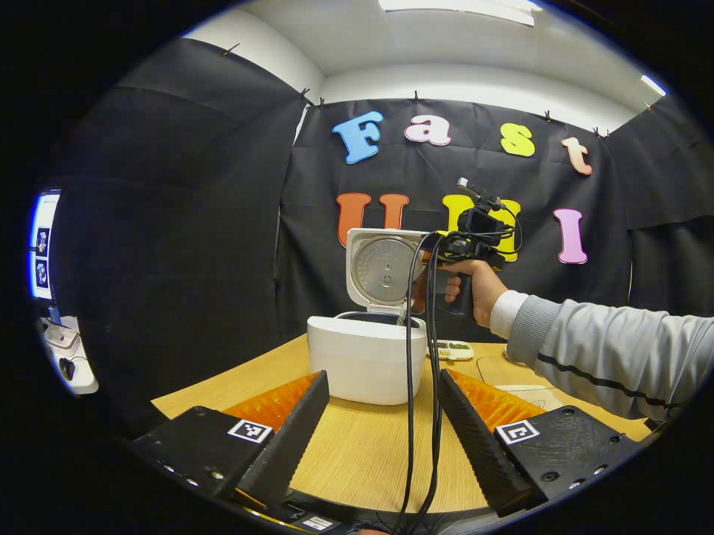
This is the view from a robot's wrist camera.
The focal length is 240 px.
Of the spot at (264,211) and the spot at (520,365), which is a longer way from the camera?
the spot at (264,211)
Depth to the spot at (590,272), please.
65.1 cm
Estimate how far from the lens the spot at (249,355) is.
87.9 cm
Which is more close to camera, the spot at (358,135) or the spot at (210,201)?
the spot at (210,201)
